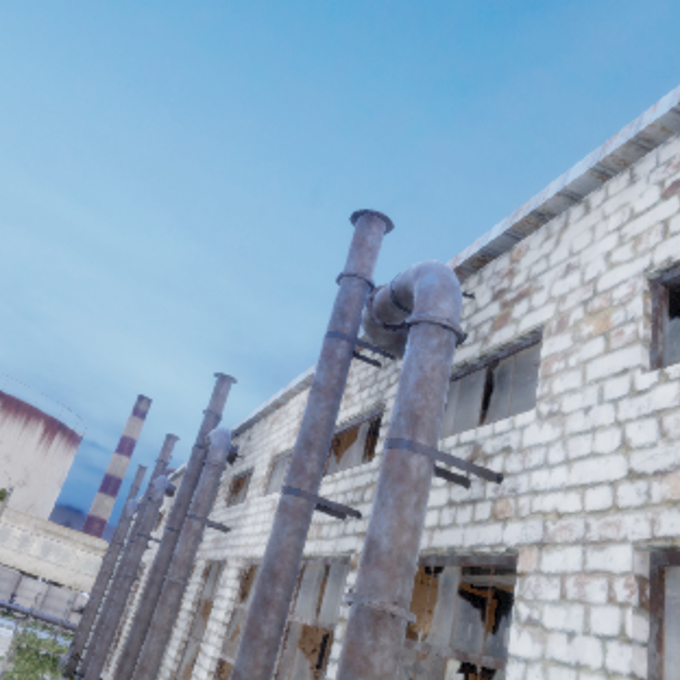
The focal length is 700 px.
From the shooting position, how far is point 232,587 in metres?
18.0

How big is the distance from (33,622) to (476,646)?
49.0m

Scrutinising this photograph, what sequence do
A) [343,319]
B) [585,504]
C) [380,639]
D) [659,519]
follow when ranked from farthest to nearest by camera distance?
[343,319]
[380,639]
[585,504]
[659,519]

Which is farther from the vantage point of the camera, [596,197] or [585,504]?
[596,197]

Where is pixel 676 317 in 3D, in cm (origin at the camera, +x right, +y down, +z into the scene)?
(501, -44, 1105)

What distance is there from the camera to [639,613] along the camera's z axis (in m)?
6.01

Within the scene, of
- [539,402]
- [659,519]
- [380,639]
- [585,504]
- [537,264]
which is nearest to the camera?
[659,519]

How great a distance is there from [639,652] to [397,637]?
7.87 ft

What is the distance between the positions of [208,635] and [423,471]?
1271cm

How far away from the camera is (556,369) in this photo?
8.00m

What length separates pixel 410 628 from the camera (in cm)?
1071

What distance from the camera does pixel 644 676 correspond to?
19.2 feet

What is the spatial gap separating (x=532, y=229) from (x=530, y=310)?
126 centimetres

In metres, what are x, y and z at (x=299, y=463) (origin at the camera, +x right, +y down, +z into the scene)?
(-0.71, 1.92, 11.83)

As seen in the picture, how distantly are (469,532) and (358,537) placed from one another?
133 inches

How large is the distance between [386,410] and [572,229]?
493cm

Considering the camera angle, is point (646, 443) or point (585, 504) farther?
point (585, 504)

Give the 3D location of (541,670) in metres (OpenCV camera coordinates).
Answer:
(1.70, 2.78, 6.75)

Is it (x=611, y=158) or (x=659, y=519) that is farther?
(x=611, y=158)

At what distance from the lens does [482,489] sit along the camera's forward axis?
862cm

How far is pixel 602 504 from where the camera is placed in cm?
667

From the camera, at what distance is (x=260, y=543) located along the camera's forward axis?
55.7ft

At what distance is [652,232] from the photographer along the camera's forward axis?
23.6 feet
